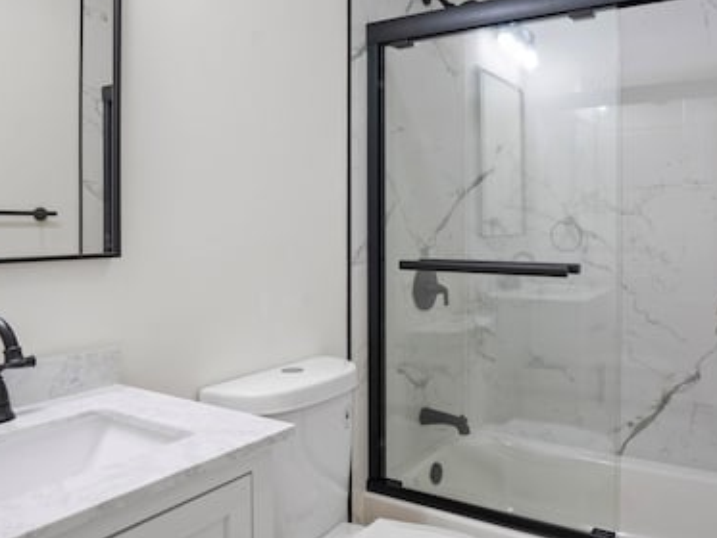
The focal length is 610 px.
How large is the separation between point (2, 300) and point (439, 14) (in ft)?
4.79

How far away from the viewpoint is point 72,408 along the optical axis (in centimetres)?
120

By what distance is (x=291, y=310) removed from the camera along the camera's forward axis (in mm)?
1834

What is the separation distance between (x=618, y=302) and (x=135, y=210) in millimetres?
1516

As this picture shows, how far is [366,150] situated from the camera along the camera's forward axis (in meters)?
2.08

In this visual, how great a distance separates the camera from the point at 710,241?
2.14 m

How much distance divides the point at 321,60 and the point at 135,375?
1.08 metres

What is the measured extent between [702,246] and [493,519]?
1.23 metres

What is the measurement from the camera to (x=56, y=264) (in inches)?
50.1

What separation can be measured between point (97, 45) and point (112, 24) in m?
0.06

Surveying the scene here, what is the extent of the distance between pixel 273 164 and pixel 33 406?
2.80ft

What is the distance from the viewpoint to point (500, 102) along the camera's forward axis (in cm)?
202

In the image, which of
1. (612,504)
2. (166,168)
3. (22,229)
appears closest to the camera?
(22,229)

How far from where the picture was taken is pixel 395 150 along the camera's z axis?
209 centimetres

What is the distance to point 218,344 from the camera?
5.27 feet

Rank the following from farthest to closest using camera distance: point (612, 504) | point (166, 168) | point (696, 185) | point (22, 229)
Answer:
point (696, 185) → point (612, 504) → point (166, 168) → point (22, 229)

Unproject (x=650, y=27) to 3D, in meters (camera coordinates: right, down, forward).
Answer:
(1.10, -0.90, 2.15)

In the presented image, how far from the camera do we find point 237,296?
1.66 m

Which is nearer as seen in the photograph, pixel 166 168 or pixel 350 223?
pixel 166 168

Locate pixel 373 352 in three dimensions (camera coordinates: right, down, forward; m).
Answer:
(0.06, 0.28, 2.12)

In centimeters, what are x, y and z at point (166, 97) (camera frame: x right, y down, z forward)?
(-45, -41, 145)

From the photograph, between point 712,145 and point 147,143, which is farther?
point 712,145

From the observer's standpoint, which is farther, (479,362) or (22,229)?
(479,362)
